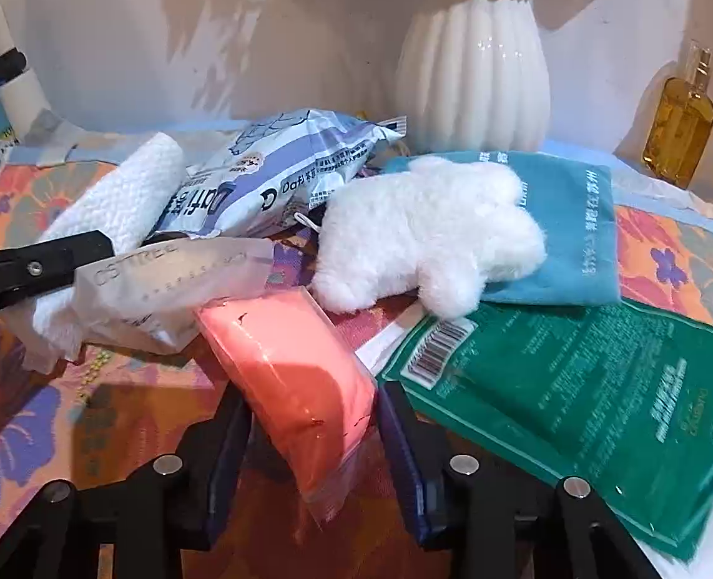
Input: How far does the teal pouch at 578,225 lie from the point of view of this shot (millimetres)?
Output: 145 mm
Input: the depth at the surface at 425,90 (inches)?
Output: 6.9 in
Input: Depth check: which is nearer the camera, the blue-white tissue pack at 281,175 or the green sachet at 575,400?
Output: the green sachet
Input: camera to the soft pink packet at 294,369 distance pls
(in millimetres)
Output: 108 mm
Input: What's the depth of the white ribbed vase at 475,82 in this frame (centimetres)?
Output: 16.0 cm
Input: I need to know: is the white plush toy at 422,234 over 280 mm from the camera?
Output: no
